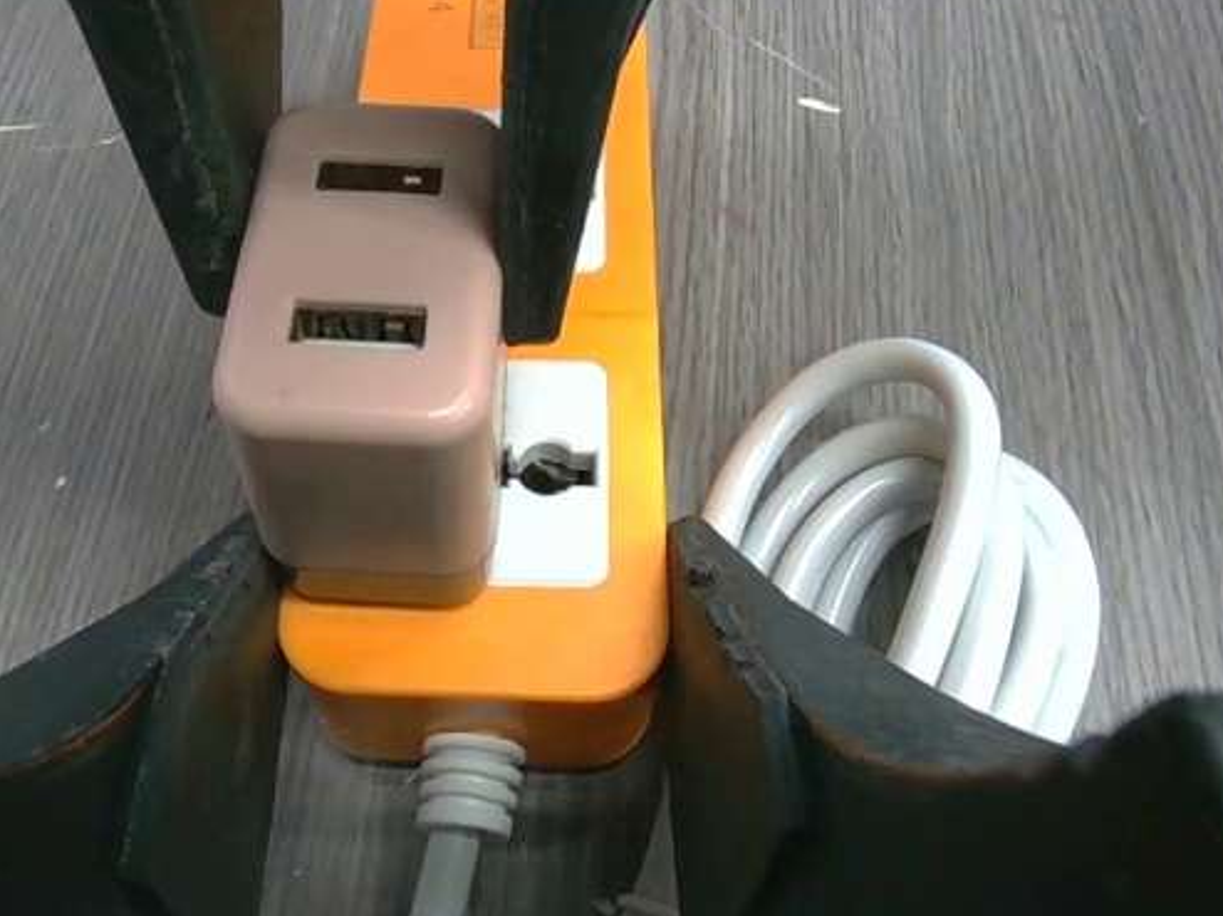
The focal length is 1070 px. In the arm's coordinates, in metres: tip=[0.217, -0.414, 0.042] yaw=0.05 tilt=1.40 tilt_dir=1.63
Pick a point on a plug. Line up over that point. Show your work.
Plug: pixel (360, 345)
Spot straight below the gripper: (469, 541)
Gap right in the image ≈ -0.005 m
Gap up in the image ≈ -0.006 m (measured in the arm's xy plane; from this camera angle, the point appears above the landing spot)
Image right, in the arm's axes = (cos(yaw), sin(yaw)) = (cos(0.05), sin(0.05)) = (0.999, 0.050)
Image up, in the arm's axes = (-sin(yaw), cos(yaw)) = (-0.050, 0.999)
Move = gap right · image right + gap up · image up = -0.005 · (0.999, 0.050) + (-0.006) · (-0.050, 0.999) = (-0.005, -0.006) m
Goal = tip + move = (0.217, -0.414) + (-0.005, -0.006) = (0.212, -0.420) m
Length of the move = √((-0.005)² + (-0.006)²) = 0.008 m
Already lined up (within 0.02 m)? 0.008 < 0.02, so yes
